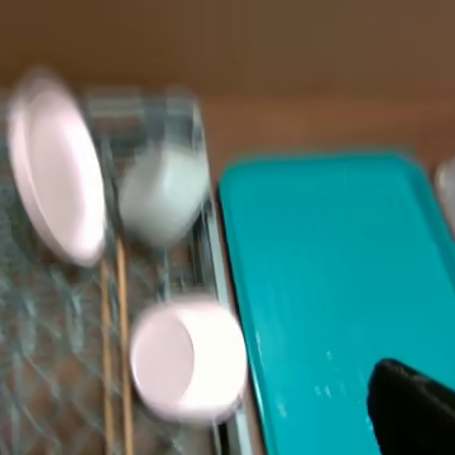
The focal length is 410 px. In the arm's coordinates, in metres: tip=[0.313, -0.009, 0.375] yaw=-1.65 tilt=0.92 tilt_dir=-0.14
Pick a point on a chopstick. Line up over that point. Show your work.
Chopstick: pixel (106, 364)
Where the gripper would land: (140, 416)
Gap right in the picture ≈ -0.039 m
Gap up in the picture ≈ 0.050 m
Picture right, in the arm's axes = (cos(yaw), sin(yaw)) = (cos(-1.65), sin(-1.65)) = (-0.079, -0.997)
Picture up, in the arm's axes = (-sin(yaw), cos(yaw)) = (0.997, -0.079)
Move = gap right × picture right + gap up × picture up = -0.039 × (-0.079, -0.997) + 0.050 × (0.997, -0.079) = (0.053, 0.035) m
New position = tip + move = (0.313, -0.009) + (0.053, 0.035) = (0.366, 0.026) m
Length of the move = √(0.053² + 0.035²) = 0.064 m
Lined up before moving (within 0.02 m)? 0.064 ≥ 0.02, so no
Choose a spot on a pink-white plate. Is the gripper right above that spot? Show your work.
Pink-white plate: pixel (53, 153)
Where the gripper would land: (140, 416)
Gap right in the picture ≈ -0.109 m
Gap up in the picture ≈ 0.259 m
Picture right, in the arm's axes = (cos(yaw), sin(yaw)) = (cos(-1.65), sin(-1.65)) = (-0.079, -0.997)
Picture up, in the arm's axes = (-sin(yaw), cos(yaw)) = (0.997, -0.079)
Move = gap right × picture right + gap up × picture up = -0.109 × (-0.079, -0.997) + 0.259 × (0.997, -0.079) = (0.267, 0.088) m
New position = tip + move = (0.313, -0.009) + (0.267, 0.088) = (0.580, 0.079) m
Length of the move = √(0.267² + 0.088²) = 0.281 m
Lined up (within 0.02 m)? 0.281 ≥ 0.02, so no
